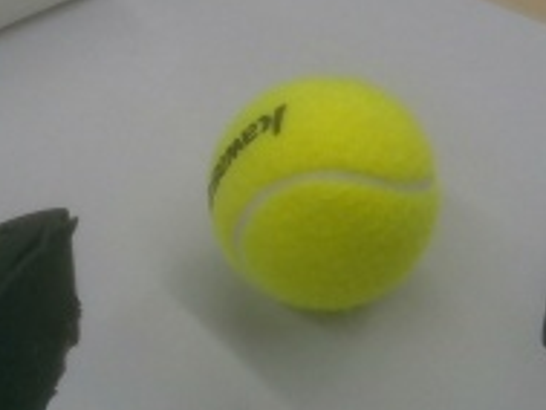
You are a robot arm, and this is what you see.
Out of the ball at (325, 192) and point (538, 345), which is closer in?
Of the ball at (325, 192) and point (538, 345), the shallower in depth is the ball at (325, 192).

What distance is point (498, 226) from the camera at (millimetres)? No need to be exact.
The distance from the camera to point (498, 226) is 225 mm.

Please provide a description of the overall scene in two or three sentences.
A bright yellow-green tennis ball with dark lettering and a pale curved seam rests on a plain, light-coloured surface. A dark object with a rough edge, which appears to be part of the gripper, enters the view from the left. The image is slightly blurred, and a soft shadow lies beneath the ball.

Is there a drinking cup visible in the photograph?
No, there is not.

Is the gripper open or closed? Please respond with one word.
Open

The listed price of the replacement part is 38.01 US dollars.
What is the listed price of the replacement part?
The listed price of the replacement part is 38.01 US dollars.

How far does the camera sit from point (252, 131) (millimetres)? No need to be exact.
The estimated depth of point (252, 131) from the camera is 165 mm.

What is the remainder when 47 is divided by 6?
The remainder when 47 is divided by 6 is 5.

